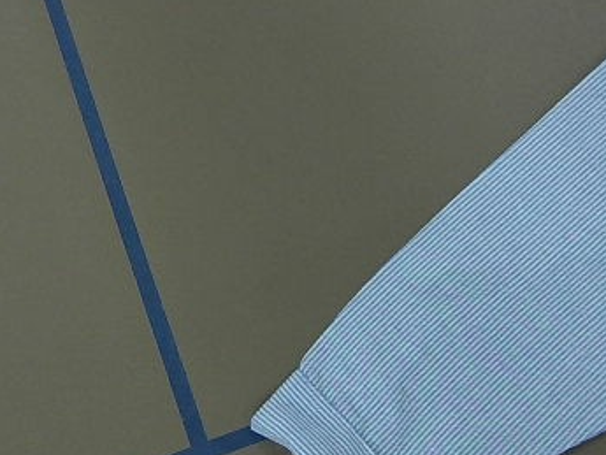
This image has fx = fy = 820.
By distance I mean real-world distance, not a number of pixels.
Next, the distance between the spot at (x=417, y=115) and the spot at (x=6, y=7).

Around 264 mm

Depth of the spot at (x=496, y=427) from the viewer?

Around 442 mm

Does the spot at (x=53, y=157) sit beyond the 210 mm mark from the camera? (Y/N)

Y

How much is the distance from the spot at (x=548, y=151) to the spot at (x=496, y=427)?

Around 154 mm

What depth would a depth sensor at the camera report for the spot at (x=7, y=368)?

Around 460 mm

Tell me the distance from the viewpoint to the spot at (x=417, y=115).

Around 475 mm

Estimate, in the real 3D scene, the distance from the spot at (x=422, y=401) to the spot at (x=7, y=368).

Around 233 mm

